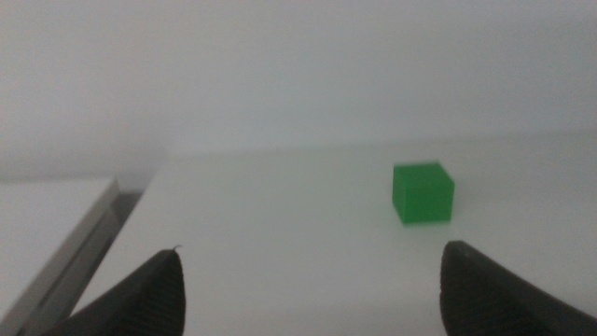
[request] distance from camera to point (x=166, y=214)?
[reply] 20.3 inches
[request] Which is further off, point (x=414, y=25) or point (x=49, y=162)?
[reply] point (x=49, y=162)
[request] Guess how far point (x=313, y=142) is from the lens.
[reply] 25.4 inches
